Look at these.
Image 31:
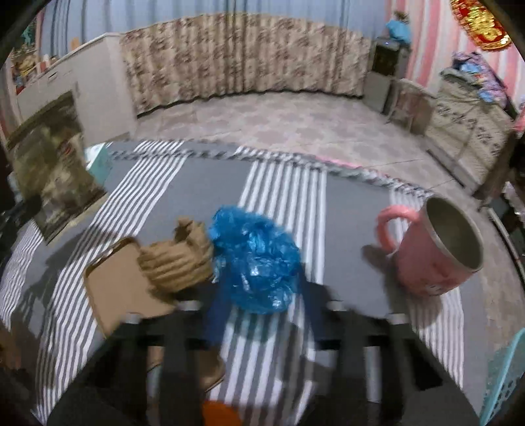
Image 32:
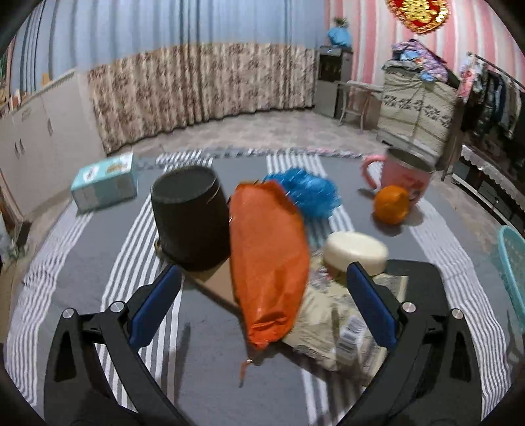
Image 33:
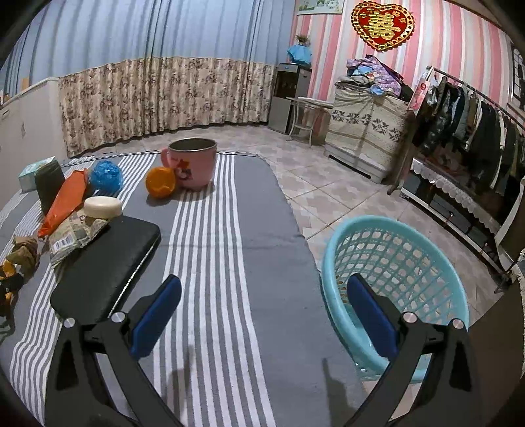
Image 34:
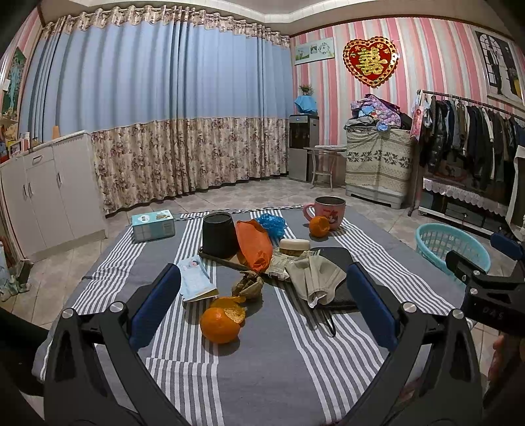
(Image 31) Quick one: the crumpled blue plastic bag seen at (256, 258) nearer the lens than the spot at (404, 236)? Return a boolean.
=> True
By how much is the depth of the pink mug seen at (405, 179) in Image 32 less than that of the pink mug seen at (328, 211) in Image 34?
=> 253 mm
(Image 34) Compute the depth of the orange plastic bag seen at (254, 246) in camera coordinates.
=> Approx. 369 mm
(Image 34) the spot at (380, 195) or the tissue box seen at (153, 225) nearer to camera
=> The tissue box seen at (153, 225)
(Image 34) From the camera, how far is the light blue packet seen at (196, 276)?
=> Approx. 320 mm
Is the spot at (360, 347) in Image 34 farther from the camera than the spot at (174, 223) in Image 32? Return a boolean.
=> True
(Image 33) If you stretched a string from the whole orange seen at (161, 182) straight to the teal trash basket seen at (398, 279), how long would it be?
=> Approx. 437 mm
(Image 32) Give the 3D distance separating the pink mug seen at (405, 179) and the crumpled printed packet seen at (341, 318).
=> Approx. 191 mm
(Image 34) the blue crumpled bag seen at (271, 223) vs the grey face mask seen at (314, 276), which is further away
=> The blue crumpled bag
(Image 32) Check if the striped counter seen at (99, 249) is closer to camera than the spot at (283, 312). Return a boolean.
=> False
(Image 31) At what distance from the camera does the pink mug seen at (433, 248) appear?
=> Approx. 101 mm
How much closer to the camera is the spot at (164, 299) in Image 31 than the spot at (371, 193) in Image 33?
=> 1423 mm
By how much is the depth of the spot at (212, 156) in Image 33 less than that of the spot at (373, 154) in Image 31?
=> 948 mm
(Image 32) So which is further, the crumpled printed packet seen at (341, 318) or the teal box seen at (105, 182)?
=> The teal box
